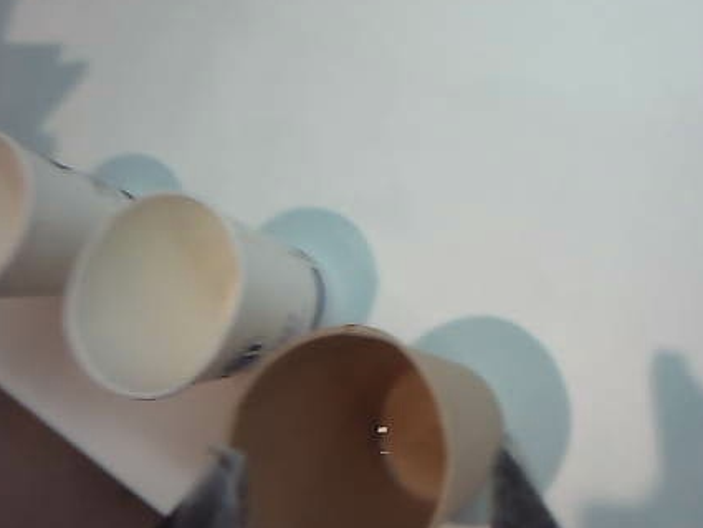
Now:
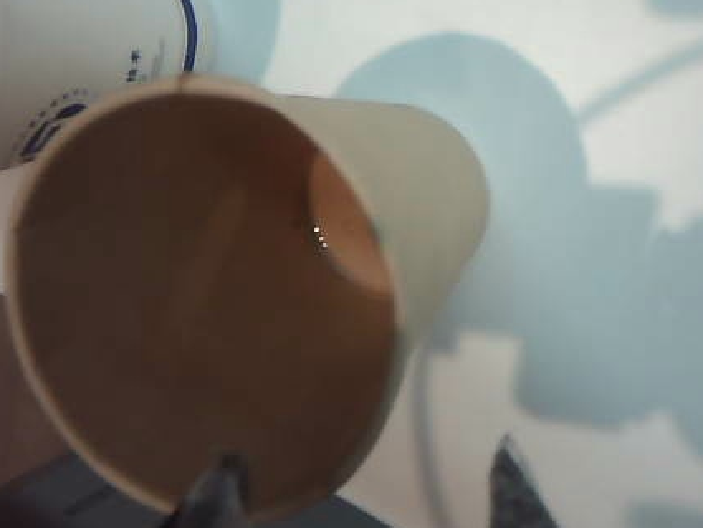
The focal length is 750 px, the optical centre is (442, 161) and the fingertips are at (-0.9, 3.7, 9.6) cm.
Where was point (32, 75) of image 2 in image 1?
[247, 323]
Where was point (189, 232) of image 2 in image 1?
[313, 427]
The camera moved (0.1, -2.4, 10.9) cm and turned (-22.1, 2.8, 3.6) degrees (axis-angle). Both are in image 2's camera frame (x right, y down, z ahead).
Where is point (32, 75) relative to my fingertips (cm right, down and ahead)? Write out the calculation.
Same point in image 1: (247, 323)
Lens distortion: small
Corrected for the turn = (247, 323) rotated by (22.1, -2.8, -3.6) degrees = (211, 44)
Parallax in x = 211 − 32 = 179 px
Pixels from centre = 211 − 442 = -231 px
Depth = (focal length × move right − pixels from centre × move ahead) ÷ parallax = (750 × 0.1 − (-231) × 10.9) ÷ 179 = (75 − (-2517.9)) ÷ 179 = 2592.9 ÷ 179 = 14.5 cm
Right of the camera = (x − centre x) × depth ÷ focal length = (32 − 442) × 14.5 ÷ 750 = -7.9 cm
Down from the camera = (y − centre y) × depth ÷ focal length = (75 − 161) × 14.5 ÷ 750 = -1.7 cm
From the fingertips = (right, down, depth) − fingertips = (-7.9, -1.7, 14.5) − (-0.9, 3.7, 9.6) = (-7.0, -5.4, 4.9) cm
If I closed now, would that point be between the fingertips? no
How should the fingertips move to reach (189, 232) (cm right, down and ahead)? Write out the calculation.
Same point in image 1: (313, 427)
Lens distortion: small
Corrected for the turn = (313, 427) rotated by (22.1, -2.8, -3.6) degrees = (291, 137)
Parallax in x = 291 − 189 = 102 px
Pixels from centre = 291 − 442 = -151 px
Depth = (focal length × move right − pixels from centre × move ahead) ÷ parallax = (750 × 0.1 − (-151) × 10.9) ÷ 102 = (75 − (-1645.9)) ÷ 102 = 1720.9 ÷ 102 = 16.9 cm
Right of the camera = (x − centre x) × depth ÷ focal length = (189 − 442) × 16.9 ÷ 750 = -5.7 cm
Down from the camera = (y − centre y) × depth ÷ focal length = (232 − 161) × 16.9 ÷ 750 = 1.6 cm
From the fingertips = (right, down, depth) − fingertips = (-5.7, 1.6, 16.9) − (-0.9, 3.7, 9.6) = (-4.8, -2.1, 7.3) cm
If I closed now, would that point be between the fingertips? no
